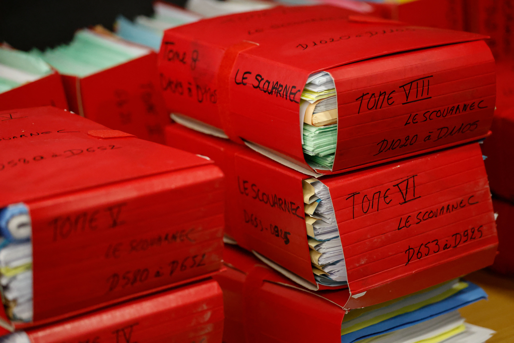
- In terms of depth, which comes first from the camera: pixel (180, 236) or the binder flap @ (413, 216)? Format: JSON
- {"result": "pixel (180, 236)"}
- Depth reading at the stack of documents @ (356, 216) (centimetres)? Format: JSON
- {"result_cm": 78.8}
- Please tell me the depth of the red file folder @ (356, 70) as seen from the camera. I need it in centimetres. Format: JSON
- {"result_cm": 76.2}
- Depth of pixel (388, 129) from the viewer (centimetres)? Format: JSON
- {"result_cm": 78.5}
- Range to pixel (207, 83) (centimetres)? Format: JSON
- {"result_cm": 87.9}
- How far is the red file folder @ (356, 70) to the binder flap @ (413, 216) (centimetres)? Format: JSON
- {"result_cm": 16.6}
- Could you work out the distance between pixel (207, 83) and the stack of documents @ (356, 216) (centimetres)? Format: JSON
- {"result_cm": 22.5}
